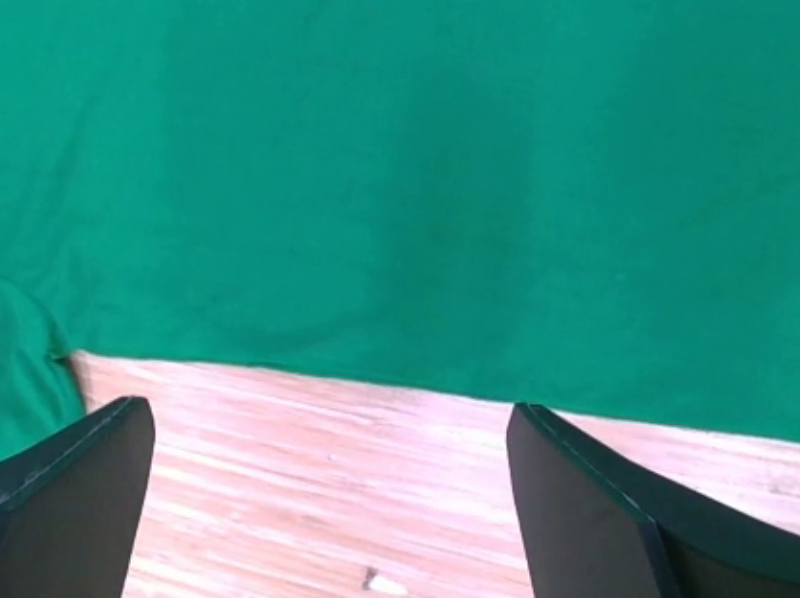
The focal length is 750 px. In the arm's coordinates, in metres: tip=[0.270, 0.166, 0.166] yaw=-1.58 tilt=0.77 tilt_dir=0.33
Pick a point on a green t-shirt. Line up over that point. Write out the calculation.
Green t-shirt: pixel (586, 140)
Where the gripper would land: (452, 320)
Gap right in the picture ≈ 0.046 m
Gap up in the picture ≈ 0.067 m
Picture right, in the arm's axes = (cos(yaw), sin(yaw)) = (cos(-1.58), sin(-1.58)) = (-0.009, -1.000)
Picture up, in the arm's axes = (-sin(yaw), cos(yaw)) = (1.000, -0.009)
Move = gap right · picture right + gap up · picture up = 0.046 · (-0.009, -1.000) + 0.067 · (1.000, -0.009) = (0.067, -0.047) m
Target = tip + move = (0.270, 0.166) + (0.067, -0.047) = (0.337, 0.119) m
Distance to move = √(0.067² + (-0.047)²) = 0.082 m
Lined up to begin with (within 0.02 m)? 0.082 ≥ 0.02, so no
